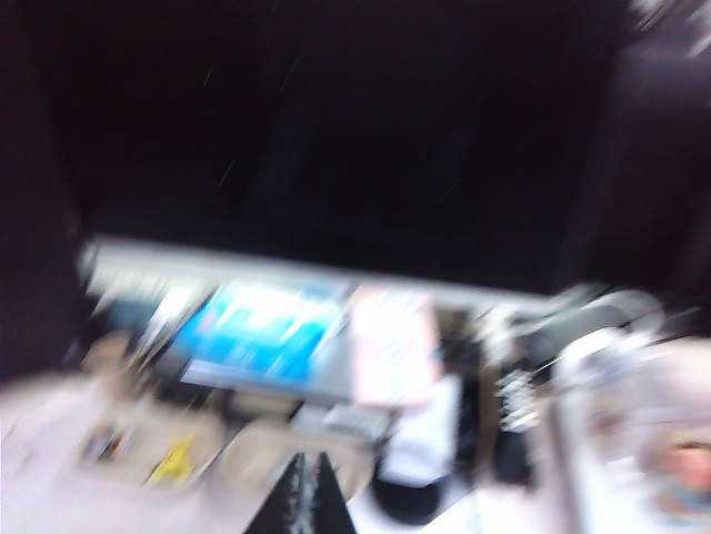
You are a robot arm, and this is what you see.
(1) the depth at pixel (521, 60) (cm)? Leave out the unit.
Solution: 49.1
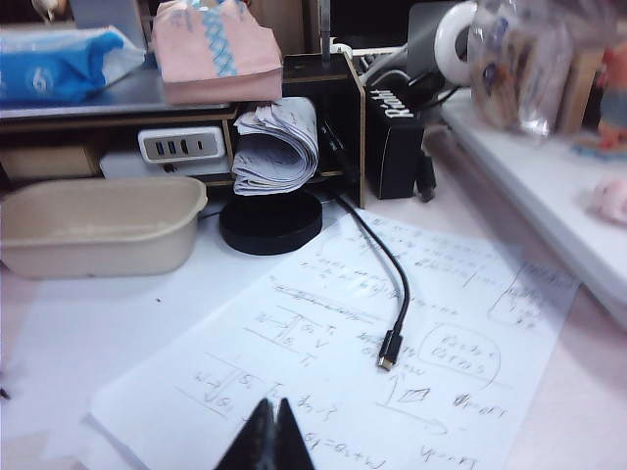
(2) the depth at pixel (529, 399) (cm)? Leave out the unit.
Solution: 26.3
